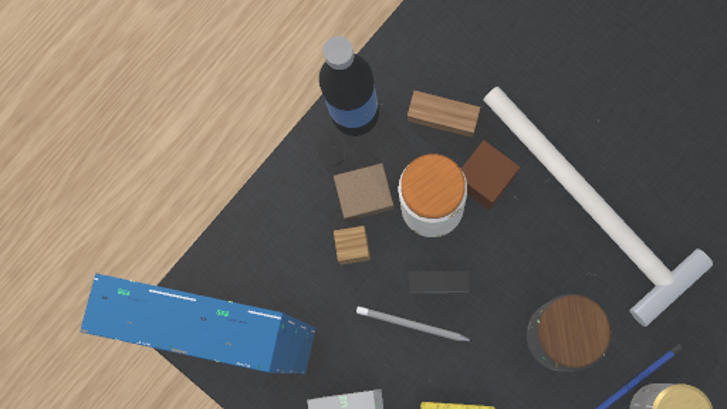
Operator: If I'm looking through this camera, how far away is the box near <198, 325>?
Robot: 89.9 cm
Operator: Quick check: how far is the block near <443, 114> from the box near <198, 325>?
Robot: 43.0 cm
Operator: What distance is the jar near <568, 333> from the camera at?
Robot: 102.9 cm
Operator: how far the hammer near <605, 216> from the point at <94, 172>
Robot: 125.5 cm
Operator: Checking: how far is the hammer near <605, 216> from my camera right now?
Robot: 113.4 cm
Operator: Which is closer: the block near <443, 114>, the point at <307, 81>?
Robot: The block near <443, 114>
Operator: What's the depth to the point at <443, 283>?
Robot: 113.6 cm
Operator: Distance of the point at <252, 334> from the lens?
Robot: 89.5 cm
